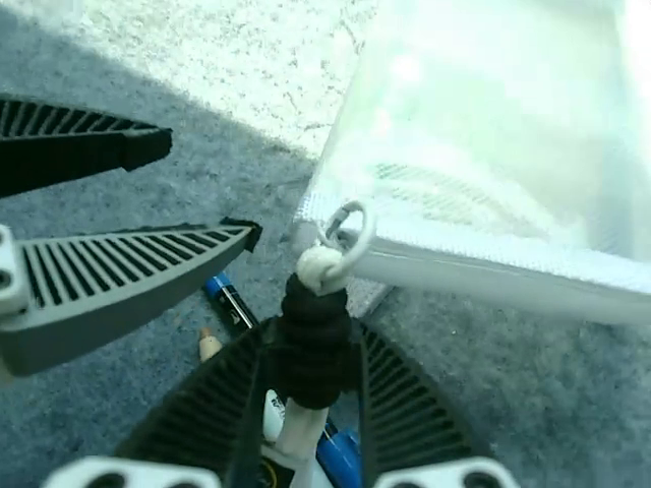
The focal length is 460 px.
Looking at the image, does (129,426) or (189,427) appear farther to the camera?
(129,426)

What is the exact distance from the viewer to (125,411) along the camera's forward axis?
189mm

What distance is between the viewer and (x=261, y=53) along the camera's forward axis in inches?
9.96

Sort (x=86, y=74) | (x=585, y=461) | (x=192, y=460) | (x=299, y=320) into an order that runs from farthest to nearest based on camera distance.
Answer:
1. (x=86, y=74)
2. (x=585, y=461)
3. (x=299, y=320)
4. (x=192, y=460)

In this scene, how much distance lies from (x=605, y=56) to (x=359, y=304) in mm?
179

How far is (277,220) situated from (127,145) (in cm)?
8.1

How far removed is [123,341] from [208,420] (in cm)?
13.4

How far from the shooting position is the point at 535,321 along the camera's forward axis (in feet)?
0.623

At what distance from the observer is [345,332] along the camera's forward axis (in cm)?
11.2

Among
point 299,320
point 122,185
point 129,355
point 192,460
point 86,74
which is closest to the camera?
point 192,460

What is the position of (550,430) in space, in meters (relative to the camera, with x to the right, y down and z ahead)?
(0.081, 0.071, 0.175)

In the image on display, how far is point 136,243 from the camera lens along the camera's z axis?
0.115 meters

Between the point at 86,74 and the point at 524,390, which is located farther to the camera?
the point at 86,74

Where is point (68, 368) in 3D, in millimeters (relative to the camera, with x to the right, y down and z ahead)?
(-116, 53, 198)

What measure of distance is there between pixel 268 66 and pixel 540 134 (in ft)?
0.473

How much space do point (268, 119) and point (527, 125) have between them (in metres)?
0.127

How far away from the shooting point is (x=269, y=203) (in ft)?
0.716

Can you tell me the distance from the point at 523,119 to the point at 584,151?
31mm

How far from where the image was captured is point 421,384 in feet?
0.319

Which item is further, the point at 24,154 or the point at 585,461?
the point at 585,461

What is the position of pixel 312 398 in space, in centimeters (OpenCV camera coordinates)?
(-0.6, 3.9, 11.6)

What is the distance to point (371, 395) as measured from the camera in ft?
0.312

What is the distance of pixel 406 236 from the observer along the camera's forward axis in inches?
5.37
